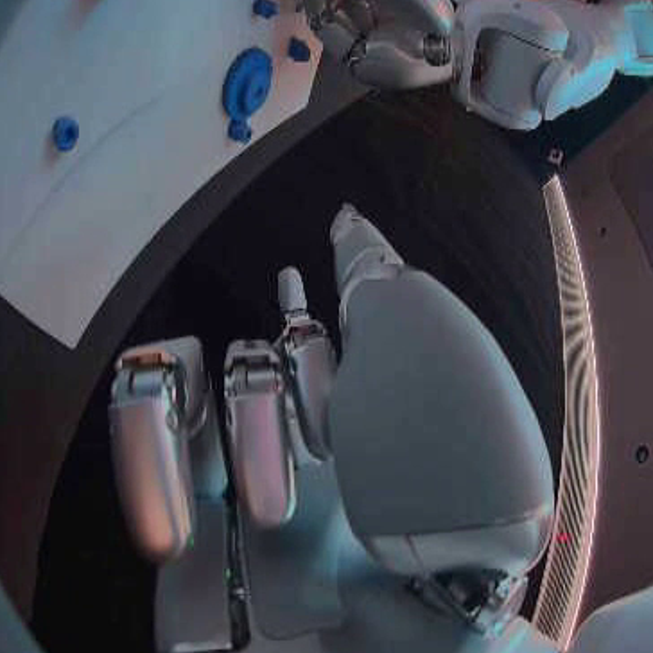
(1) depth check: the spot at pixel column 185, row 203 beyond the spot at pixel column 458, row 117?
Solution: No
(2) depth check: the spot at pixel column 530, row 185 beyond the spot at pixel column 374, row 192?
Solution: Yes
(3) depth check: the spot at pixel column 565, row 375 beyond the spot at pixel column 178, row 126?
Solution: Yes
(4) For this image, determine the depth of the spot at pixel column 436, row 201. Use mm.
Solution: Somewhere near 999mm.
